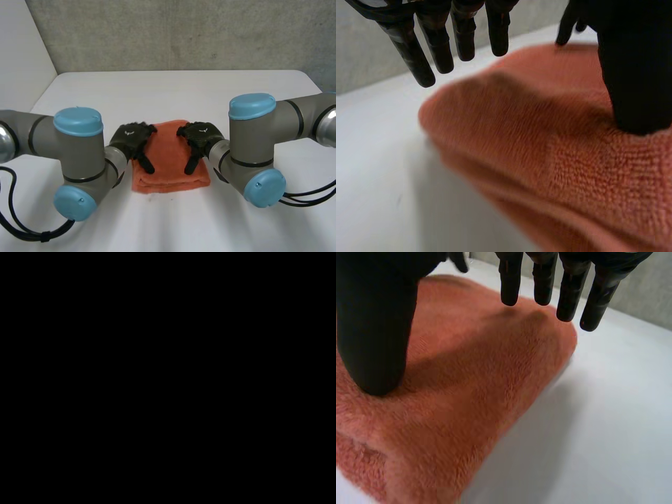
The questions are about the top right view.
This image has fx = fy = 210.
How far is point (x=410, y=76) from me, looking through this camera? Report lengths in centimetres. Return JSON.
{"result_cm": 56.1}
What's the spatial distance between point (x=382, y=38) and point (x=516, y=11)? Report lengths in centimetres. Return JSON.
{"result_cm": 43.4}
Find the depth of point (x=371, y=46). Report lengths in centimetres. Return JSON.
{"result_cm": 53.1}
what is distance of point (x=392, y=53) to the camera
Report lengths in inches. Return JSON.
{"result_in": 22.1}
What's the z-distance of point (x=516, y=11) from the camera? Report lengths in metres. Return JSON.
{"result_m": 0.706}
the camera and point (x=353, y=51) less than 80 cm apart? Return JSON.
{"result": true}
